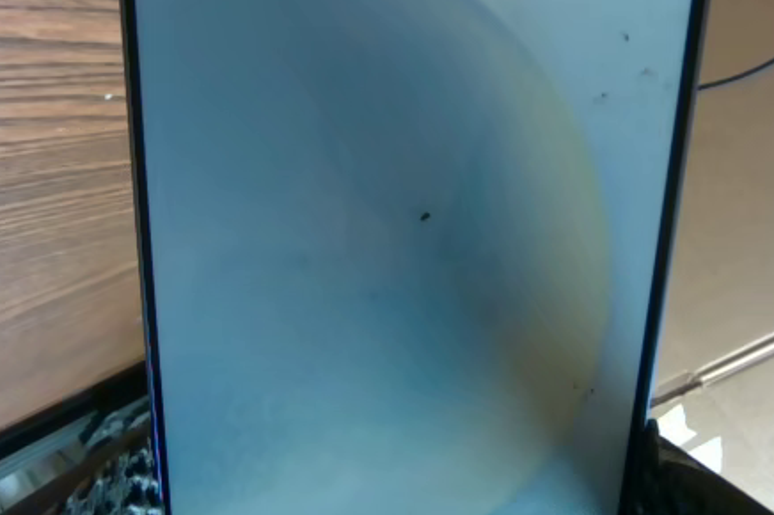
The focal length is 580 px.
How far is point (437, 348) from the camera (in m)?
0.082
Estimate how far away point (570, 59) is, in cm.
7.2
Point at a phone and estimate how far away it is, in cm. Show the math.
Pixel: (409, 95)
Endpoints: (141, 253), (668, 253)
Span in the image = 668 − 141 = 527 px
Real span ≈ 7.3 cm
Depth = focal length × real span ÷ span in the image = 580 × 7.3 ÷ 527 = 8.0 cm
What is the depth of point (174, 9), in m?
0.070
